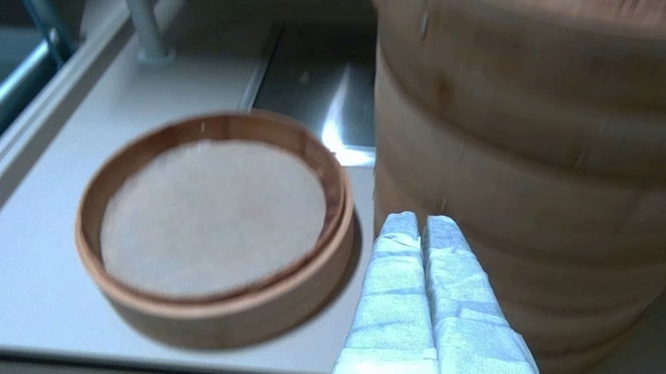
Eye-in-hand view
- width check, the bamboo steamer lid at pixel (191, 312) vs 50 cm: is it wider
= no
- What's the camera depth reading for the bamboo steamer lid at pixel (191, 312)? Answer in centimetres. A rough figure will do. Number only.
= 41
